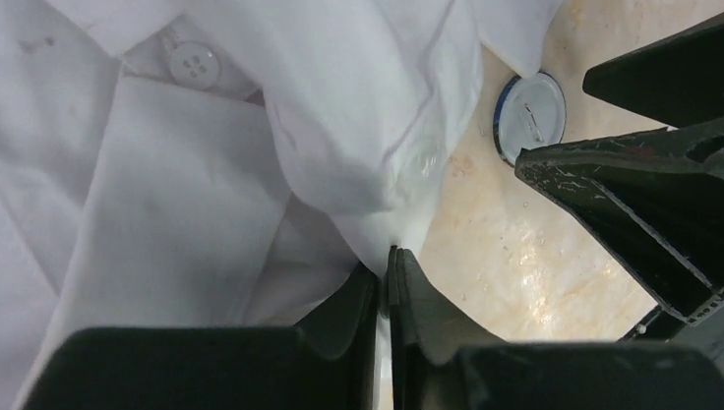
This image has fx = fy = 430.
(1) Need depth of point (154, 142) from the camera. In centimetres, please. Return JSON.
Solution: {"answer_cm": 11.4}
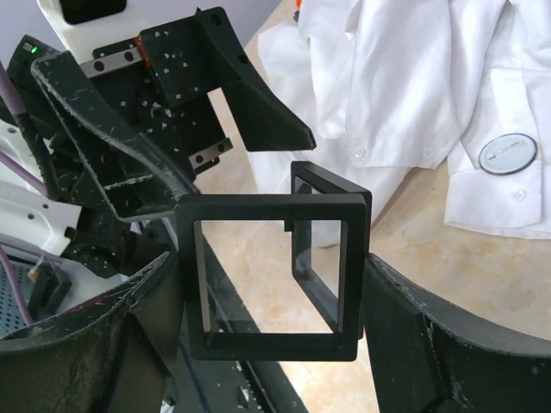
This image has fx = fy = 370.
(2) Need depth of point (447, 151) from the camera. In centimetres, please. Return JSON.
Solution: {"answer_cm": 33.8}
